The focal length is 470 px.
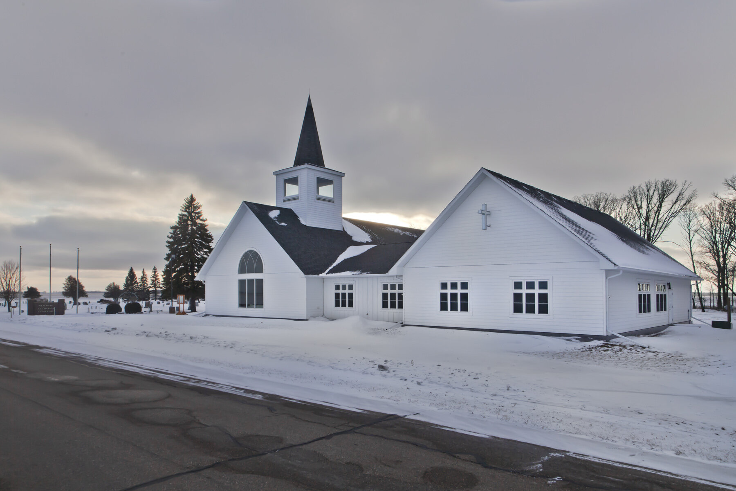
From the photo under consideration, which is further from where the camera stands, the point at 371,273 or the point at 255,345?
the point at 371,273

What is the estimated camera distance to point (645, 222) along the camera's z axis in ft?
167

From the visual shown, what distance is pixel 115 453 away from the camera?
5.68 m

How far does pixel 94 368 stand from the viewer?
12070 mm

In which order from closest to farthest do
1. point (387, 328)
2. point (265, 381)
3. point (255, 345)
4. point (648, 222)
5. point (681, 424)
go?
point (681, 424)
point (265, 381)
point (255, 345)
point (387, 328)
point (648, 222)

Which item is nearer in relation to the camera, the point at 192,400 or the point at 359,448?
the point at 359,448

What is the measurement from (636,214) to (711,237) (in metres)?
7.24

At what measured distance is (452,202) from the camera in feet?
66.7

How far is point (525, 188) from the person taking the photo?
68.9 ft

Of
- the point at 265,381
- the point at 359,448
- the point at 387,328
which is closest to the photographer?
the point at 359,448

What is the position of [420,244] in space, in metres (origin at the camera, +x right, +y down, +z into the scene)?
(2.45, -0.03, 21.84)

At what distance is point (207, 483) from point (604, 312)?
15.4m

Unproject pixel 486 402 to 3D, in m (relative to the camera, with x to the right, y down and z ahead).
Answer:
(2.16, 2.86, 8.55)

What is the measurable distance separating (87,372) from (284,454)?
26.5ft

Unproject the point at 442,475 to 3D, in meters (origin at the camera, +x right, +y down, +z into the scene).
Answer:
(0.82, 2.52, 5.15)

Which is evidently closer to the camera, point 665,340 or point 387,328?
point 665,340

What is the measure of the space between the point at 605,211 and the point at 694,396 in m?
51.2

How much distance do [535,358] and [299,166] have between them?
22620 millimetres

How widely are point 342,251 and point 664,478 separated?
26.1 metres

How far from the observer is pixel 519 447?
6172 mm

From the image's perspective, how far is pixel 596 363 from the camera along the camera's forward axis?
13.0 meters

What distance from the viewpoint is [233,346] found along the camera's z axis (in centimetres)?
1620

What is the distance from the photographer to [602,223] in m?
24.5
